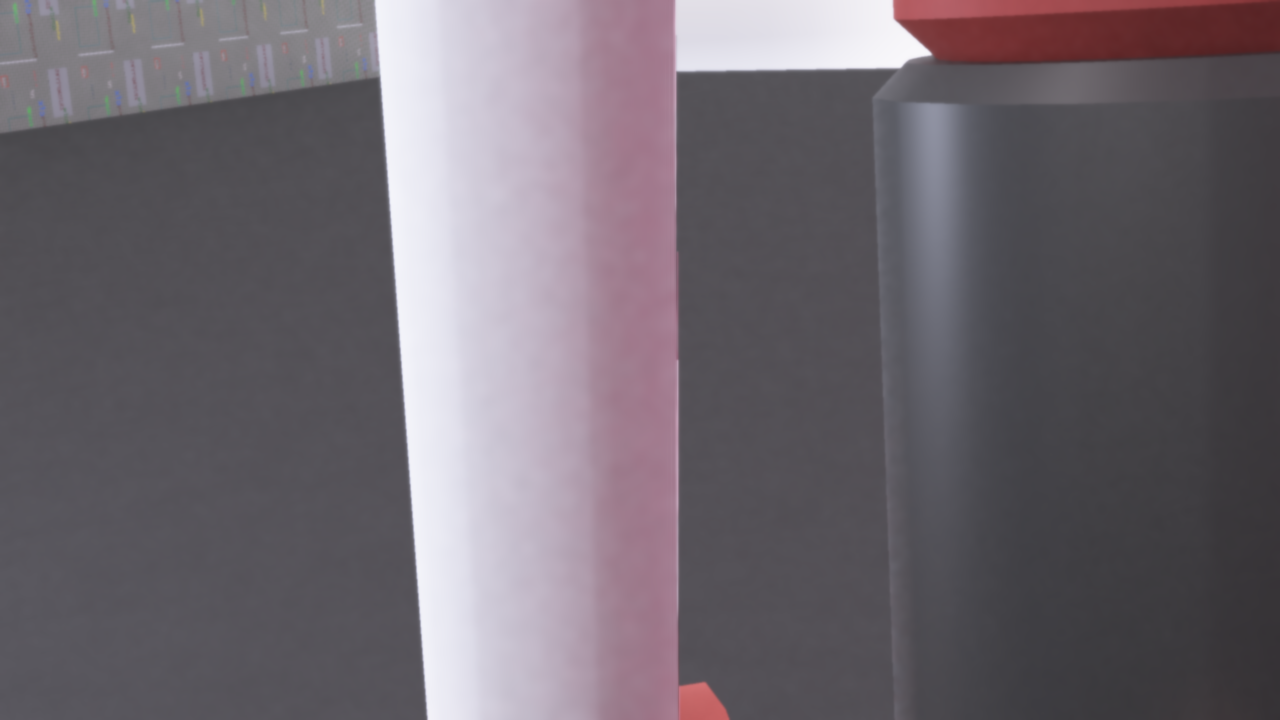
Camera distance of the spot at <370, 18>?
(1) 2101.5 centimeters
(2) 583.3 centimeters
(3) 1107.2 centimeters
(2) 583.3 centimeters

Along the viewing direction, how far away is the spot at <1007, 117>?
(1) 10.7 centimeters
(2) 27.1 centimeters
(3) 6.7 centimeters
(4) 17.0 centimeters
(1) 10.7 centimeters

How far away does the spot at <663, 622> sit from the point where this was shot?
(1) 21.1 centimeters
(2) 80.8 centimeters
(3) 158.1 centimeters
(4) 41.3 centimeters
(4) 41.3 centimeters

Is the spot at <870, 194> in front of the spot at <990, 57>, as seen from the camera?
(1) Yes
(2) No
(2) No

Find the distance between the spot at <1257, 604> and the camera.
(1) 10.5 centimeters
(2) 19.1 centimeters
(1) 10.5 centimeters

